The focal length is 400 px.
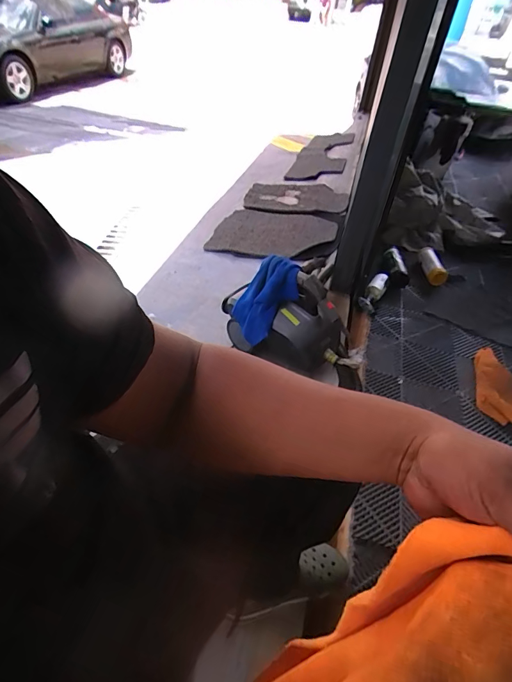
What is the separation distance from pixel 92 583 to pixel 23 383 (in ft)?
0.866

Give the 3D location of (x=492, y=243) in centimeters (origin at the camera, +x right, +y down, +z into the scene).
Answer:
(125.0, -51.6, 210.1)

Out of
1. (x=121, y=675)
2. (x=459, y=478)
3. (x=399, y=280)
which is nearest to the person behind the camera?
(x=459, y=478)

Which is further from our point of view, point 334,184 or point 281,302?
point 334,184

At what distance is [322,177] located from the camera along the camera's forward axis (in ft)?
7.871

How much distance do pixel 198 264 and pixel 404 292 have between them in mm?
942

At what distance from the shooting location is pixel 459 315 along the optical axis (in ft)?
5.466

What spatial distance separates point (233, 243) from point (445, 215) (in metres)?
1.120

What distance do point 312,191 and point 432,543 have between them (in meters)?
2.399

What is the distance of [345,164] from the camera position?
2.584 m

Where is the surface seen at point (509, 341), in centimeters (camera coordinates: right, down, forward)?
(101.7, 0.1, 159.6)

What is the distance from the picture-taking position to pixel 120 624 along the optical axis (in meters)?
0.367

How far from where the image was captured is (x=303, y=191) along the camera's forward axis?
243.4cm

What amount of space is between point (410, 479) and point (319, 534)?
1.280 ft

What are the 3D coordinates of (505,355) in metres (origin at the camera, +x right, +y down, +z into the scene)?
(0.992, 0.057, 1.582)

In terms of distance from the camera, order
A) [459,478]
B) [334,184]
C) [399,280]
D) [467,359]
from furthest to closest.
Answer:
[334,184]
[399,280]
[467,359]
[459,478]

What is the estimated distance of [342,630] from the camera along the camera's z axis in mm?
321

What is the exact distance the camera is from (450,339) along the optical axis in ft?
5.154

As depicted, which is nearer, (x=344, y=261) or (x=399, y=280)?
(x=344, y=261)

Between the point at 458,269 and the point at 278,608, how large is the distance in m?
1.735

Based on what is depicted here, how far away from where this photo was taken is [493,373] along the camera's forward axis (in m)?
1.418

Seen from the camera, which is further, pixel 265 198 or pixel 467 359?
pixel 265 198

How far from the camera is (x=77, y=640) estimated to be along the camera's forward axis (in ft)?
1.143
